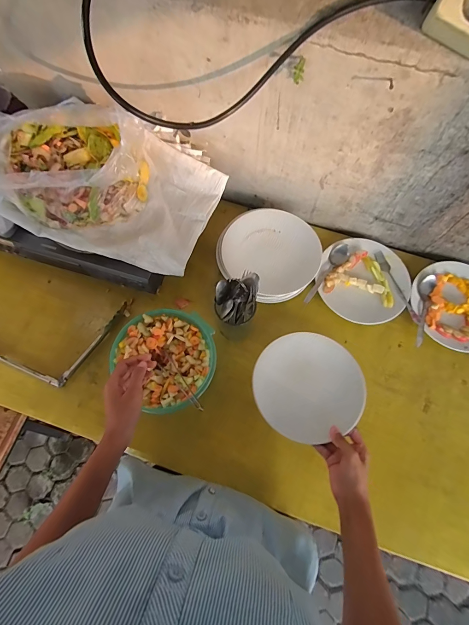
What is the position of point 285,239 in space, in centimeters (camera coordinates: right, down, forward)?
(10.9, -15.6, 67.5)

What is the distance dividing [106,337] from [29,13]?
1.800 feet

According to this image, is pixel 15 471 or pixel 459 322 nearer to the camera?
pixel 459 322

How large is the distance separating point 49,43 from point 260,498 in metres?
0.876

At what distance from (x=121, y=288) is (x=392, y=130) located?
0.590 m

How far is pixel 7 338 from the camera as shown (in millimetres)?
671

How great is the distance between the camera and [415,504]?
0.563 meters

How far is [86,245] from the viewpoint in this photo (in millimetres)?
609

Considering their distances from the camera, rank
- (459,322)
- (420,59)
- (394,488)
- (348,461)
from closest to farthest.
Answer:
(420,59), (348,461), (394,488), (459,322)

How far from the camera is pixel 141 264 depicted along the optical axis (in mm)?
602

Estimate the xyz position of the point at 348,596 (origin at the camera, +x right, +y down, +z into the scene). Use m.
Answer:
(0.140, 0.350, 0.390)

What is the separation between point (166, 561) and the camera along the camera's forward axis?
0.837 ft

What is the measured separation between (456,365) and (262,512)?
0.489m

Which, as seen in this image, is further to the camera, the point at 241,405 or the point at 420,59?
the point at 241,405

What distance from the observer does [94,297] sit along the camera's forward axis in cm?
70.1

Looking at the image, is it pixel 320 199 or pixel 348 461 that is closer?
pixel 348 461

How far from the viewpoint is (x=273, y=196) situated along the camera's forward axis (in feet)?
2.394

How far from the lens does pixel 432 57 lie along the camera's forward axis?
39.4cm

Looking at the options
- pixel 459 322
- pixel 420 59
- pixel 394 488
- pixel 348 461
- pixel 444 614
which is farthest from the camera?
pixel 444 614

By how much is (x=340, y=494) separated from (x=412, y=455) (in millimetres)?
206

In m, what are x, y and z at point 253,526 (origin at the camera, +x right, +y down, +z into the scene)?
(0.026, 0.291, 0.431)

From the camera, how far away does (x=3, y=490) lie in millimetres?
1264

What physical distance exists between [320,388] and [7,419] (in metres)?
0.845
